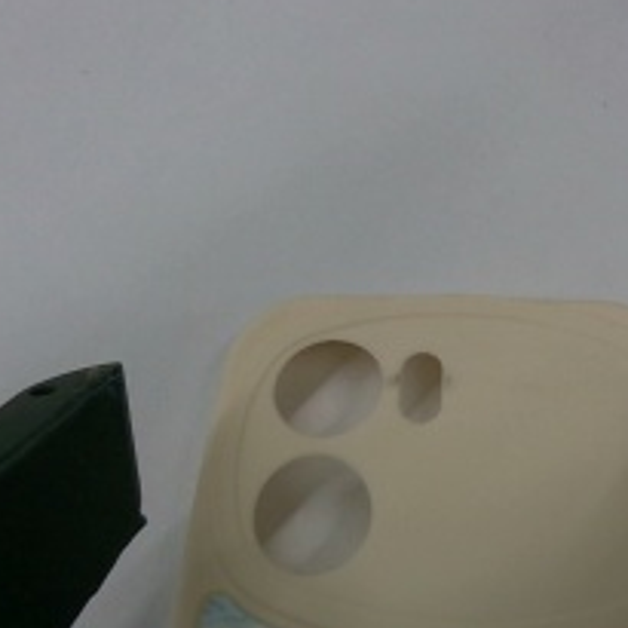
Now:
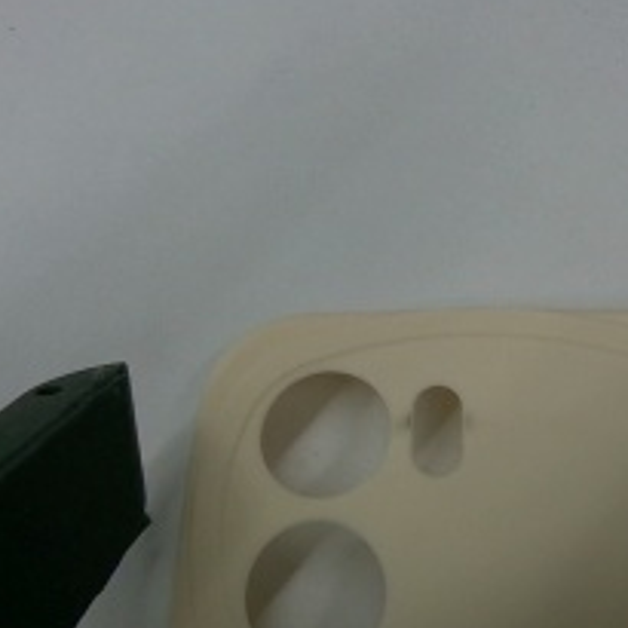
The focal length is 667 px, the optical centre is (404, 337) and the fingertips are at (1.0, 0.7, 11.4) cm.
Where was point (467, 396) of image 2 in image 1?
[448, 361]
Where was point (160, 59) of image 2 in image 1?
[207, 100]
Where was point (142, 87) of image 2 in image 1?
[189, 121]
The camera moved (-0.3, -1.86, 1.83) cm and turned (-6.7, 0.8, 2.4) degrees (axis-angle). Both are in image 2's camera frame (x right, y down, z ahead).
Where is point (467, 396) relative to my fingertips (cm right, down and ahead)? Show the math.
Same point in image 1: (448, 361)
Lens distortion: small
With the camera's turn undone = (448, 361) rotated by (6.7, -0.8, -2.4) degrees = (438, 281)
Shift in y = 281 - 396 = -115 px
Pixels from centre = 281 - 337 = -56 px
Depth = (focal length · move down - pixels from centre · move ahead) / shift = (667 · (-1.86) - (-56) · 1.83) / (-115) = (-1240.62 - (-102.48)) / (-115) = -1138.14 / (-115) = 9.9 cm
Right of the camera = (x - centre x) · depth / focal length = (467 - 404) · 9.9 / 667 = 0.9 cm
Down from the camera = (y - centre y) · depth / focal length = (396 - 337) · 9.9 / 667 = 0.9 cm
From the fingertips = (right, down, depth) - fingertips = (0.9, 0.9, 9.9) - (1.0, 0.7, 11.4) = (-0.1, 0.2, -1.5) cm
Between the fingers? yes
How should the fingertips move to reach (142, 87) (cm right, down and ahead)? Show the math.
Same point in image 1: (189, 121)
Lens distortion: small
With the camera's turn undone = (189, 121) rotated by (6.7, -0.8, -2.4) degrees = (157, 40)
Shift in y = 40 - 87 = -47 px
Pixels from centre = 40 - 337 = -297 px
Depth = (focal length · move down - pixels from centre · move ahead) / shift = (667 · (-1.86) - (-297) · 1.83) / (-47) = (-1240.62 - (-543.51)) / (-47) = -697.11 / (-47) = 14.8 cm
Right of the camera = (x - centre x) · depth / focal length = (142 - 404) · 14.8 / 667 = -5.8 cm
Down from the camera = (y - centre y) · depth / focal length = (87 - 337) · 14.8 / 667 = -5.5 cm
From the fingertips = (right, down, depth) - fingertips = (-5.8, -5.5, 14.8) - (1.0, 0.7, 11.4) = (-6.8, -6.2, 3.4) cm
Between the fingers? no
